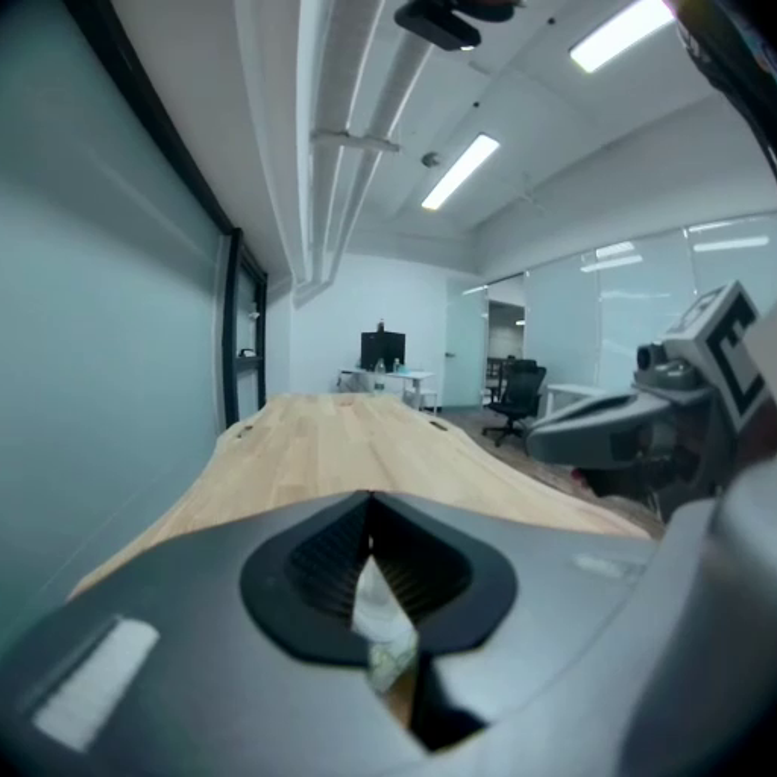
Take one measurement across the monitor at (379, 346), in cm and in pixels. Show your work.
True size: about 53.4 cm
Endpoints: (361, 345), (405, 348)
Apparent size = sqrt((405 - 361)^2 + (348 - 345)^2) = 44 px
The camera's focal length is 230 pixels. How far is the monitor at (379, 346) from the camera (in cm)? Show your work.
Distance from the camera = focal length * true size / apparent size = 230 * 53.4 / 44 = 279.1 cm
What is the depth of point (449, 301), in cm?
368.2
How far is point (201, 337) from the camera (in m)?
1.057
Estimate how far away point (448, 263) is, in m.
3.609
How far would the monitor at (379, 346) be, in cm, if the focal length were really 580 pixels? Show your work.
Distance from the camera = focal length * true size / apparent size = 580 * 53.4 / 44 = 703.9 cm
